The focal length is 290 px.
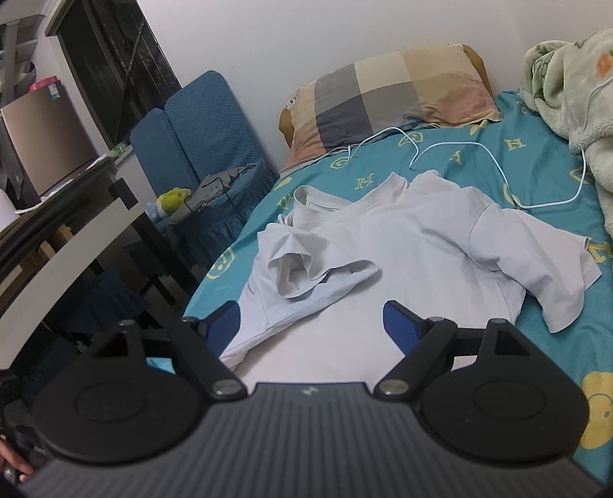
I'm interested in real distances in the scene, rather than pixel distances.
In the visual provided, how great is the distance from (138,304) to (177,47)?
50.72 inches

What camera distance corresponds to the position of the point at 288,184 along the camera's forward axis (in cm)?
82.4

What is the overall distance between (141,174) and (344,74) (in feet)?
4.632

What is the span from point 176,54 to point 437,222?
58.30 inches

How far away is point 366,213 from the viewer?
17.46 inches

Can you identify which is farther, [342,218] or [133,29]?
[133,29]

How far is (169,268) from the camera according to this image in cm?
86.9

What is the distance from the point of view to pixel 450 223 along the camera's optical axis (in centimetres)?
30.9

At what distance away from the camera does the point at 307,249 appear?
388mm

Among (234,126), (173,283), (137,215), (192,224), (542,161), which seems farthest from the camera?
(173,283)

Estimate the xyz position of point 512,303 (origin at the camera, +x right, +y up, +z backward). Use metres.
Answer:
(0.188, -0.060, -0.213)

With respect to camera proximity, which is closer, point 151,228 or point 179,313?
point 151,228

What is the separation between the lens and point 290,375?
281mm

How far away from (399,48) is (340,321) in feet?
3.531

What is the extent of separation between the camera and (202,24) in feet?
3.277

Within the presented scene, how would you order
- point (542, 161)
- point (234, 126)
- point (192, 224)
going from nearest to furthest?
point (542, 161)
point (192, 224)
point (234, 126)

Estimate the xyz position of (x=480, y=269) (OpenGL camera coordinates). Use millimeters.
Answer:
(180, -32, -265)

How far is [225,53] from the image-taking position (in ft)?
3.538

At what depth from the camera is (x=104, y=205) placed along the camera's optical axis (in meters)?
0.712

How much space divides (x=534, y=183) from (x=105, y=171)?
1076mm

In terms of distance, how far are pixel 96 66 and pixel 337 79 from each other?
69.19 inches

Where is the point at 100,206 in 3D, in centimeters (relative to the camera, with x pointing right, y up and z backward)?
(-65.4, 10.3, -70.3)
